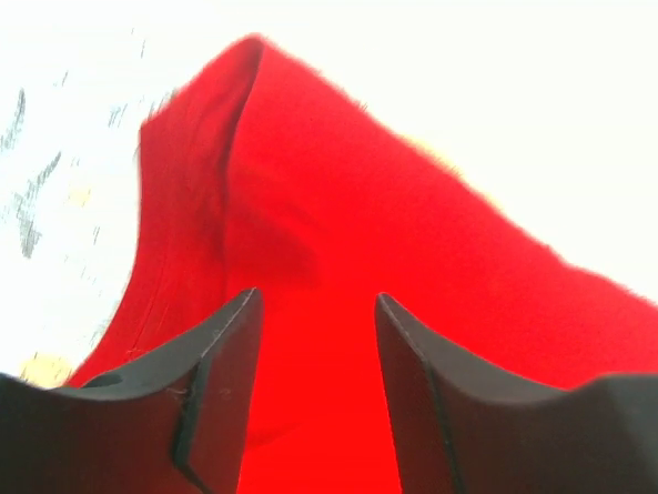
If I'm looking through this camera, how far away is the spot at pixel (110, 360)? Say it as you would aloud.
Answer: nineteen centimetres
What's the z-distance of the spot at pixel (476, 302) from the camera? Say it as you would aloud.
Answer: twenty-two centimetres
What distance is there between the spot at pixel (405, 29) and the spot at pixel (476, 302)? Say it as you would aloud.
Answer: thirteen centimetres
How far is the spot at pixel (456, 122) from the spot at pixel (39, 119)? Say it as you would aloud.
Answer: eighteen centimetres
